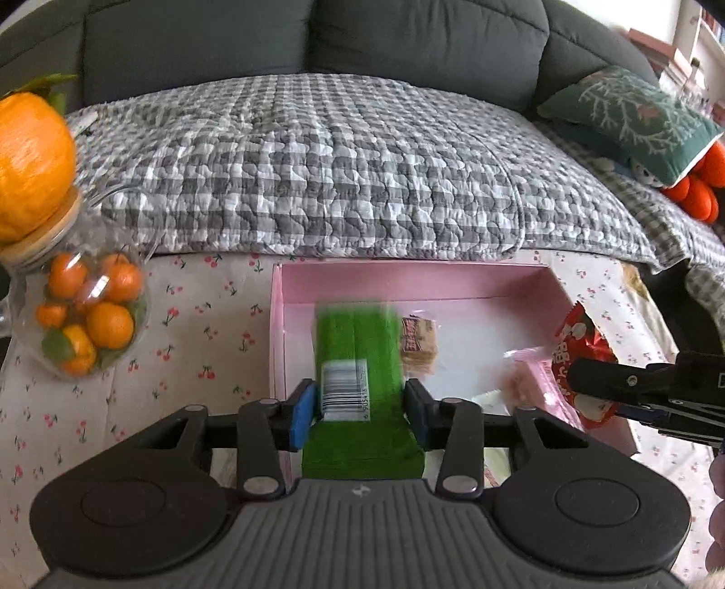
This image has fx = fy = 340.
Can you see a green packet? -> yes
Report the depth value at the pink box near (457, 283). Use a full sentence. -> The pink box near (457, 283) has a depth from the camera of 28.3 cm.
What's the as-the-crow-flies distance from point (357, 292) to point (234, 520)? Use a full sentence. -> Between point (357, 292) and point (234, 520), the distance is 23.2 cm.
At which pixel can you see the tablecloth, and how far away, in cm? -> (203, 327), 25.4 cm
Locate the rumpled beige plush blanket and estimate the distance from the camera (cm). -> This photo doesn't show any rumpled beige plush blanket.
